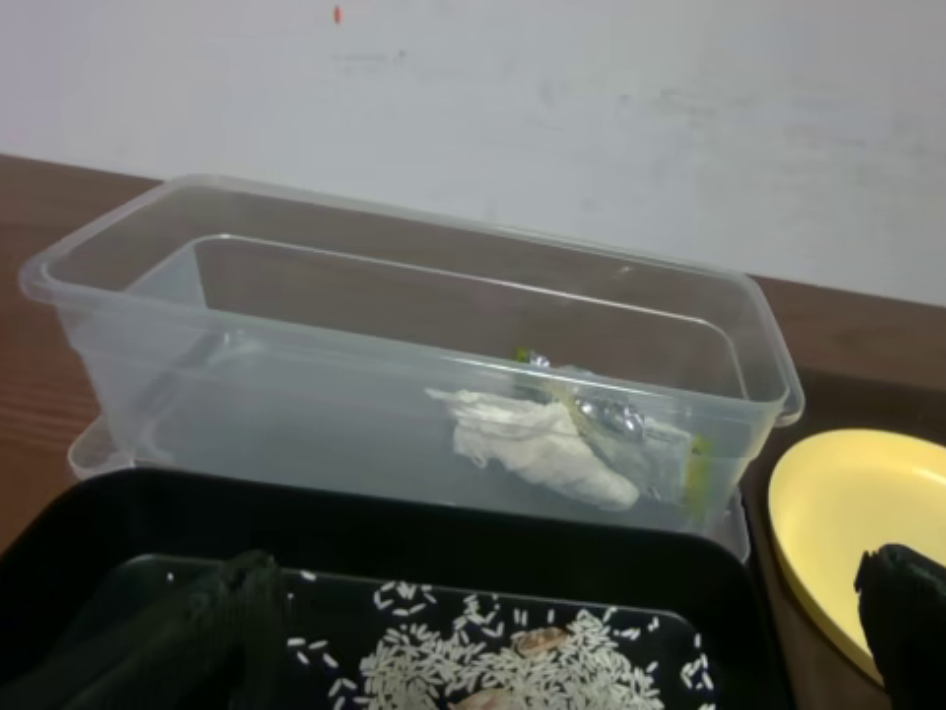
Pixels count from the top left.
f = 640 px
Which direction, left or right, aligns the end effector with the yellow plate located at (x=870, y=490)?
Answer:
Right
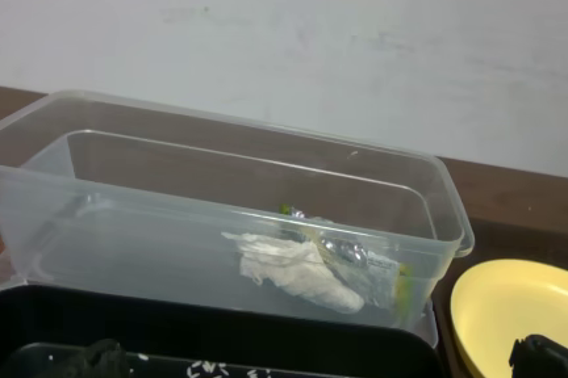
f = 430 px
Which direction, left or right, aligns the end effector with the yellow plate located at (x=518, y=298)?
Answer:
Right
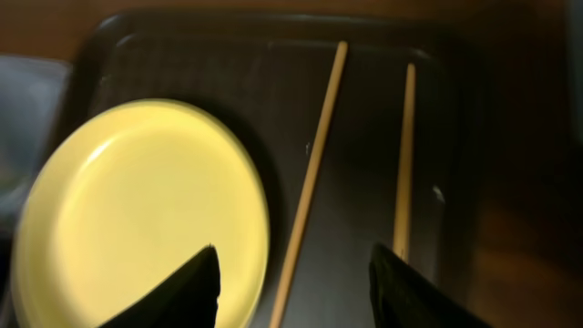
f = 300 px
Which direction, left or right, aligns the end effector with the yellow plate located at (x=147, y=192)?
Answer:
Left
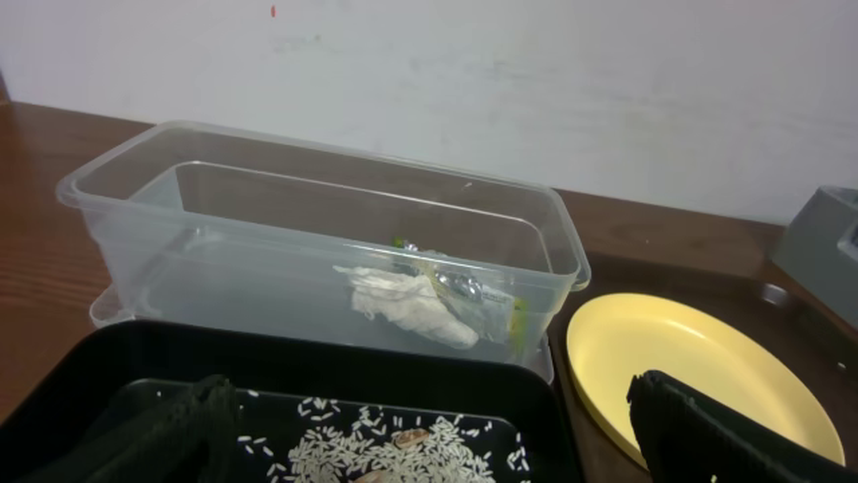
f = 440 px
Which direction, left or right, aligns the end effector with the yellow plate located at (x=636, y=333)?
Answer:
Right
